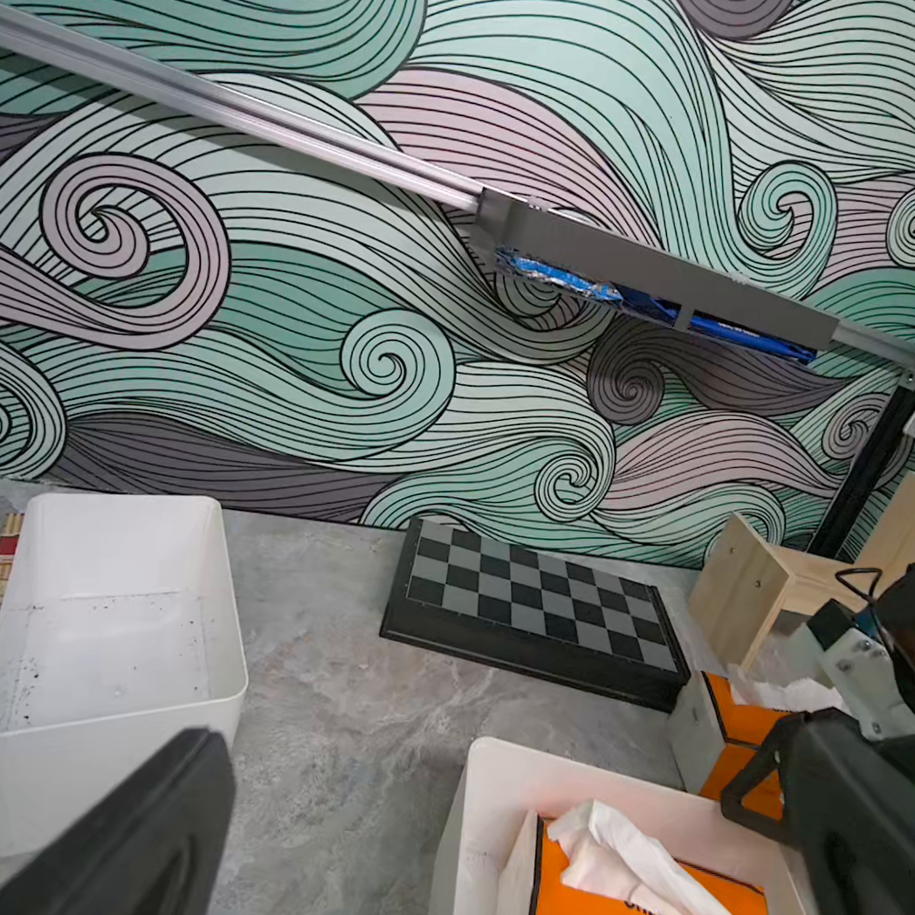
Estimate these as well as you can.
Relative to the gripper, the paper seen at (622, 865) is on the right.
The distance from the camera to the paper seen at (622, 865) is 34.1 centimeters.
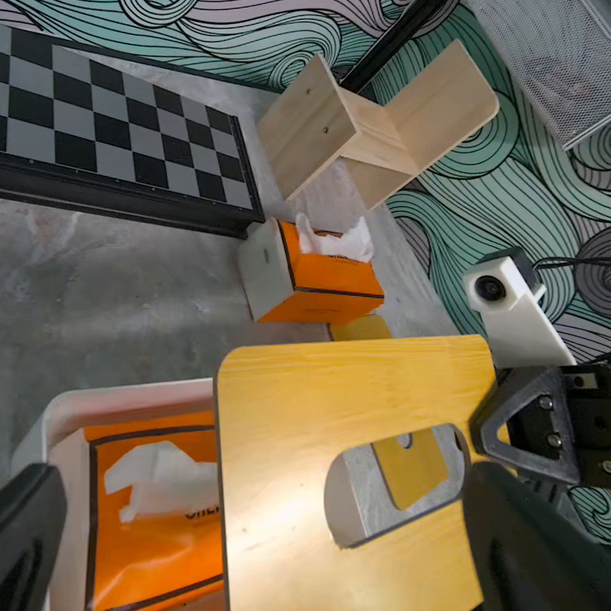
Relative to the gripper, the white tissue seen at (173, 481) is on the left.
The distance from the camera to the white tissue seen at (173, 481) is 24.3 centimeters.
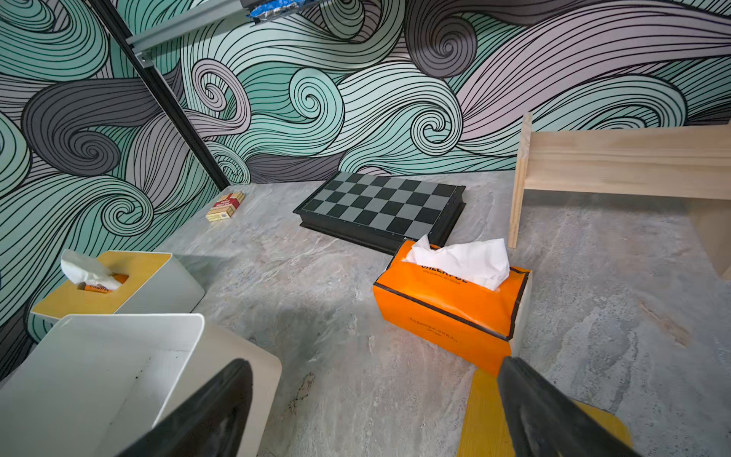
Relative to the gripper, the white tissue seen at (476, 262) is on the right.
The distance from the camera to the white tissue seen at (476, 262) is 26.5 centimeters.
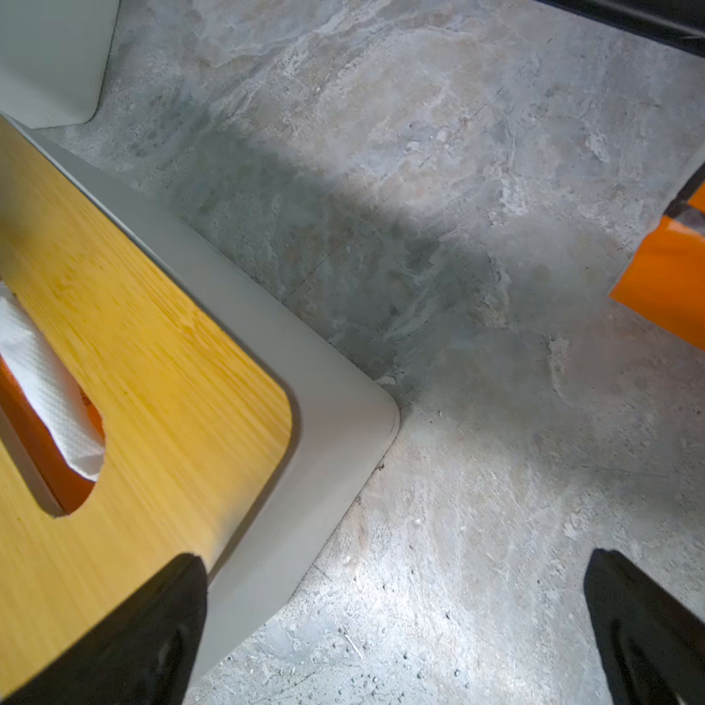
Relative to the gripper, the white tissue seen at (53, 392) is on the left.
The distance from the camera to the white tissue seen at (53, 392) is 14.0 centimeters.
